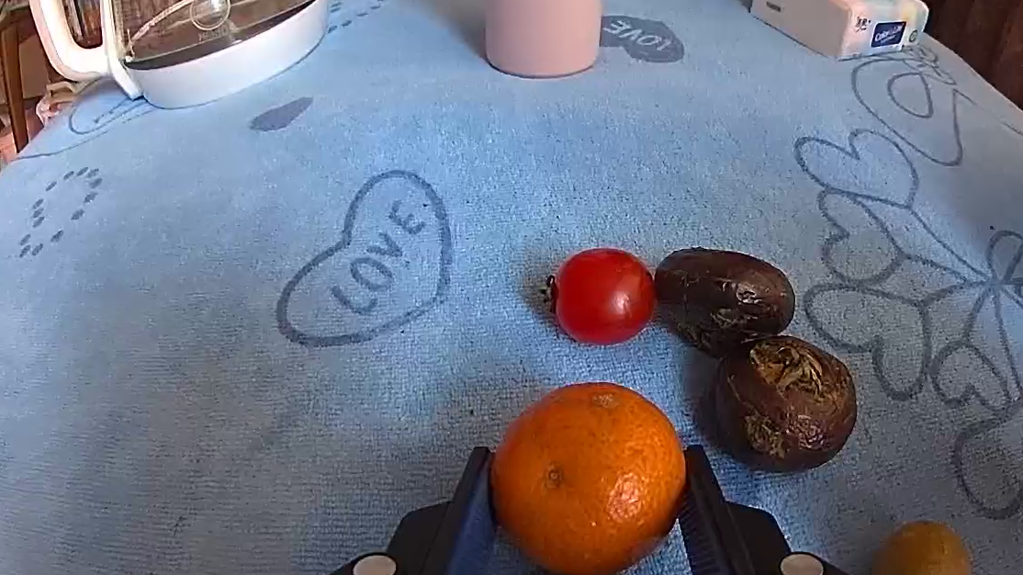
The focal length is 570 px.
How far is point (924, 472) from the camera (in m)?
0.14
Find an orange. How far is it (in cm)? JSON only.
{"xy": [590, 467], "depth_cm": 10.2}
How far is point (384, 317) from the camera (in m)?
0.17
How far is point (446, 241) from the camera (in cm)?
19.2
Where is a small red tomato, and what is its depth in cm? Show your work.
Pixel: (601, 293)
Opposite edges: (552, 304), (654, 288)
Apparent span = sqrt((654 - 552)**2 + (304 - 288)**2) = 103 px
Actual span ~ 2.9 cm
Distance from the camera = focal length * actual span / apparent span = 570 * 2.9 / 103 = 16.0 cm
